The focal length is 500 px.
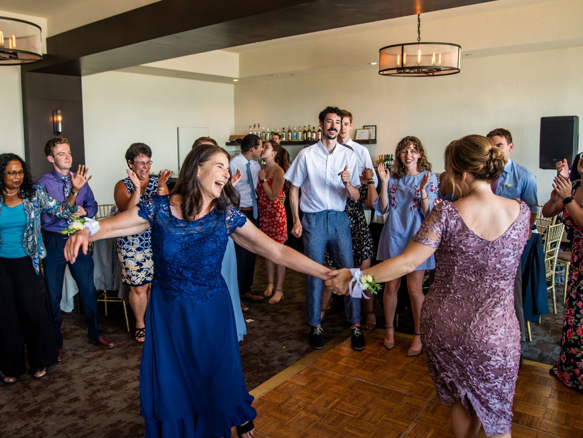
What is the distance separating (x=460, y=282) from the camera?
83.2 inches

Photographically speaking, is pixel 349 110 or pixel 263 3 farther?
pixel 349 110

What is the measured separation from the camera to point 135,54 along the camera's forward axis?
6487mm

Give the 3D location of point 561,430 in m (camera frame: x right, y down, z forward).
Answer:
(1.55, 1.21, 2.86)

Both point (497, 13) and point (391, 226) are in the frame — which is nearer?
point (391, 226)

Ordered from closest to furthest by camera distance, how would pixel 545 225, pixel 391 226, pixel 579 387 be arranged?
1. pixel 579 387
2. pixel 391 226
3. pixel 545 225

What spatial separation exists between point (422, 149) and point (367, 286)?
1980mm

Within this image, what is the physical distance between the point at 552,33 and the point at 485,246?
20.5ft

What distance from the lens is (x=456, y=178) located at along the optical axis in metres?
2.21

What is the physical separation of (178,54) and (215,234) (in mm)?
4739

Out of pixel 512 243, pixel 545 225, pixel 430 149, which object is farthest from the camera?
pixel 430 149

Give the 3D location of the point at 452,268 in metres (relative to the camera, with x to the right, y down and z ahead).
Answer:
(0.68, 0.21, 2.11)

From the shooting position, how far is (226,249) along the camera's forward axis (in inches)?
142

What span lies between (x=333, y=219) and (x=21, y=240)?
2.37 metres

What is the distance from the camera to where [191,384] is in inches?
92.9

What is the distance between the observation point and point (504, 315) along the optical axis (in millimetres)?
2101

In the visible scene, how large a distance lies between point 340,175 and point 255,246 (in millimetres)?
1738

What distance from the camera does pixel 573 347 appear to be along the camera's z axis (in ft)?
11.1

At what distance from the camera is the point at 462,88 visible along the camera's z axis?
8.57 m

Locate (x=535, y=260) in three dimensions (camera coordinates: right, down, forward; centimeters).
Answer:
(189, 32, 385)

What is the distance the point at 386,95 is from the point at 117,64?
486 centimetres

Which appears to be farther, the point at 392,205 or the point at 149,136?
the point at 149,136

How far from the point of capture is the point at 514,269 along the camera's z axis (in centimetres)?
211
